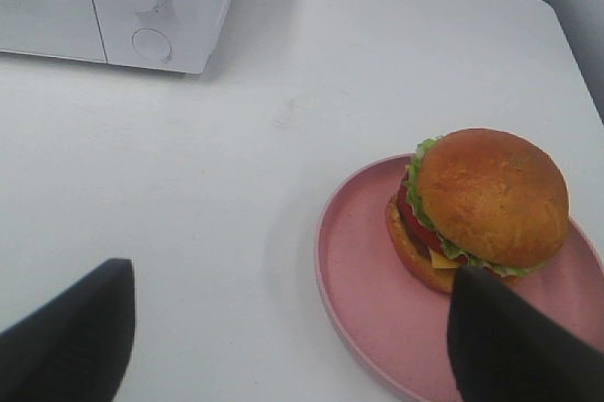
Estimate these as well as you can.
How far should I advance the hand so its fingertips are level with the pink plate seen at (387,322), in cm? Something like 20.2 cm.
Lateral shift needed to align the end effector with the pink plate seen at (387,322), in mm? About 63 mm to the right, I think.
